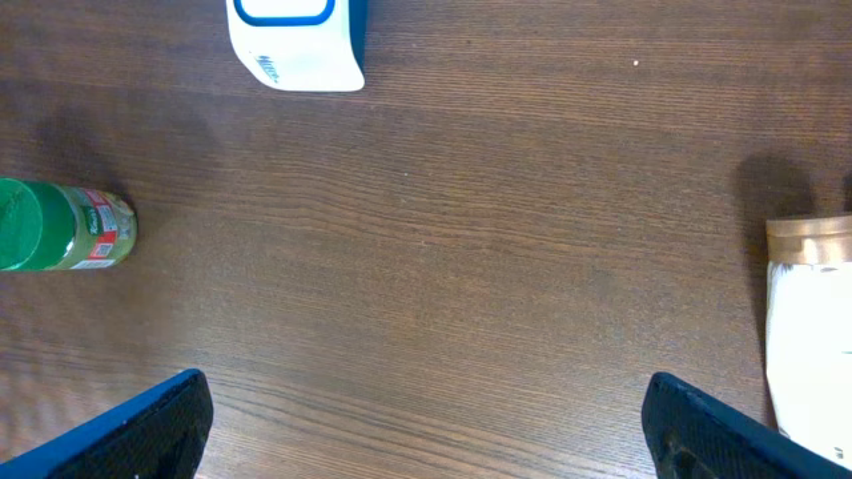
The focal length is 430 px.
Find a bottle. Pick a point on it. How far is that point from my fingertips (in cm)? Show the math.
Where the fingertips would meet: at (421, 396), depth: about 9.5 cm
Bottle: at (67, 225), depth: about 31.5 cm
Forward = object depth - fingertip depth = 31.5 - 9.5 = 22.0 cm
Right of the fingertips: about -26.1 cm
Down from the fingertips: about -4.4 cm
Straight-line distance = sqrt(forward^2 + right^2 + down^2) = sqrt(22.0^2 + (-26.1)^2 + (-4.4)^2) = 34.4 cm
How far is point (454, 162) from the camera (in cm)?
33.8
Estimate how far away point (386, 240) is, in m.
0.34
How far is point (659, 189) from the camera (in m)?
0.31
